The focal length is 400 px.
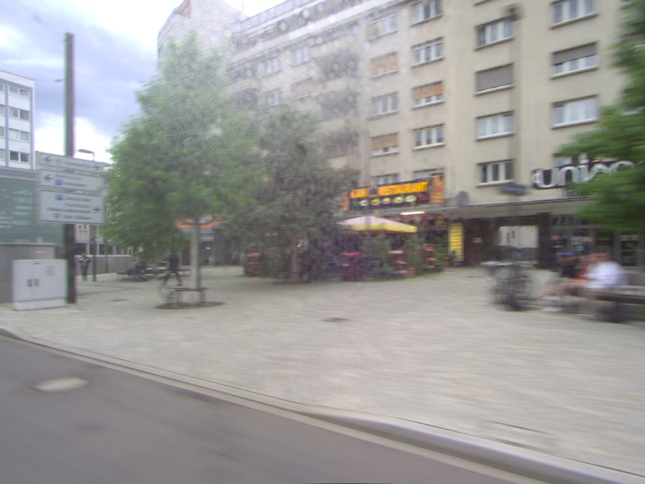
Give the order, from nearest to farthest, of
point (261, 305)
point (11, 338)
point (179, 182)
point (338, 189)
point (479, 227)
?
1. point (11, 338)
2. point (179, 182)
3. point (261, 305)
4. point (338, 189)
5. point (479, 227)

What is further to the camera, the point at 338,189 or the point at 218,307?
the point at 338,189

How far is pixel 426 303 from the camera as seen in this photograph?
10.9 m

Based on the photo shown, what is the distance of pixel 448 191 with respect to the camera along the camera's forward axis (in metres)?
25.1

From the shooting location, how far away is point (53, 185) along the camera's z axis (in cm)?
1251

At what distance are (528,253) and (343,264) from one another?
3210cm

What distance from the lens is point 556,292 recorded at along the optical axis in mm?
8462

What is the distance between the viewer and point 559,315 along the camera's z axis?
8298 mm

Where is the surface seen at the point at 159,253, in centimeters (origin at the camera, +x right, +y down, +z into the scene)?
(-958, 64, 2388)

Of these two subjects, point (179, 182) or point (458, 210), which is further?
point (458, 210)

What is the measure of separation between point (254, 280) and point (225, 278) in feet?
7.60

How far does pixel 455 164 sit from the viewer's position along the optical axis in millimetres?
25201

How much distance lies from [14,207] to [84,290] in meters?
4.78

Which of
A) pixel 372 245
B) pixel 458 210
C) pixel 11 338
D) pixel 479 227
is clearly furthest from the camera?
pixel 479 227

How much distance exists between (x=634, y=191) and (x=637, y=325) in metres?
2.60

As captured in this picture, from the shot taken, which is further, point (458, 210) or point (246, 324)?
point (458, 210)

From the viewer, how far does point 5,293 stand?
13.3 m

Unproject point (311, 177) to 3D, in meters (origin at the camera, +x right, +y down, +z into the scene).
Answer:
(-0.43, -2.51, 16.23)

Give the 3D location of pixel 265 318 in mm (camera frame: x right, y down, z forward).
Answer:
(-1332, 1737, 9361)

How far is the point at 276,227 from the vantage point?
56.0 feet

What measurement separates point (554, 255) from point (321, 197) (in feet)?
39.7

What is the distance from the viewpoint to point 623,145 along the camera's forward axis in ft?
29.7

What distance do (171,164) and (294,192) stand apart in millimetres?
7722
